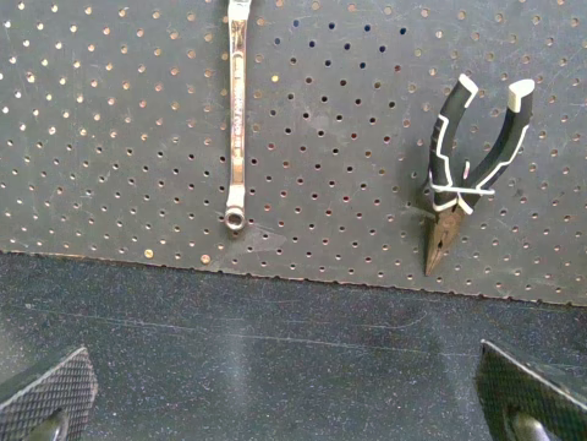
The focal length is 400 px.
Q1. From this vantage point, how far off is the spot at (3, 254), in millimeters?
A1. 356 mm

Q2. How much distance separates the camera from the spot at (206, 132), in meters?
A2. 0.317 m

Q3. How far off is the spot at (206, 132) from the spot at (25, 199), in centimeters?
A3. 17.8 cm

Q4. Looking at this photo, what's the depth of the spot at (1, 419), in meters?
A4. 0.069 m

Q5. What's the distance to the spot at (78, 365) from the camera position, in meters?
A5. 0.092 m

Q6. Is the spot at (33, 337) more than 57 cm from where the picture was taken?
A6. No

